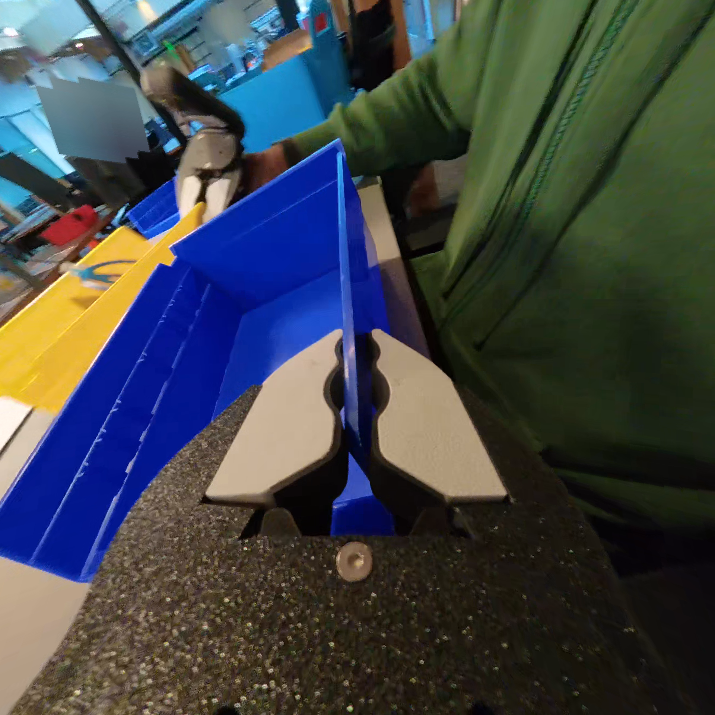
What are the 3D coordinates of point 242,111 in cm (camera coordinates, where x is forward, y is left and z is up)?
(86.4, 33.0, 70.9)

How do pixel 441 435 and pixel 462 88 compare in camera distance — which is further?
pixel 462 88

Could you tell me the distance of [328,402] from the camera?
89 millimetres

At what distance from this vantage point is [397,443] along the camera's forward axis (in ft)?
0.246

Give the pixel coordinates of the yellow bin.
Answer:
[77, 309]

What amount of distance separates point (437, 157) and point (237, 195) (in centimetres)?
27.6

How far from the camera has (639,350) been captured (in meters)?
0.173

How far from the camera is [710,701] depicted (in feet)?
0.499

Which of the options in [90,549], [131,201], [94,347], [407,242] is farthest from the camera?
[131,201]

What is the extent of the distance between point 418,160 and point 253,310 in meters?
0.309

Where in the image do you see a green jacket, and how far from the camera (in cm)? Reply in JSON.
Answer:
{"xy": [580, 270], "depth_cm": 19.2}

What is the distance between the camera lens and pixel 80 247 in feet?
6.039

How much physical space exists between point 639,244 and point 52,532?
36.2cm

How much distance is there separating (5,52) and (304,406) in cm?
820.5

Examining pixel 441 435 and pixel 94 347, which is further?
pixel 94 347

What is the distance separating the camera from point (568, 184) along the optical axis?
19.1 cm

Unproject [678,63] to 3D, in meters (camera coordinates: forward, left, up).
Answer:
(0.141, -0.152, 0.139)

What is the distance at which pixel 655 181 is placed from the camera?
0.508 feet

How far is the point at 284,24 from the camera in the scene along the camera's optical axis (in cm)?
489.9

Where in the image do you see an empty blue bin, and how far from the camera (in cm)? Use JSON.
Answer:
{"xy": [270, 240], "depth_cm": 30.8}
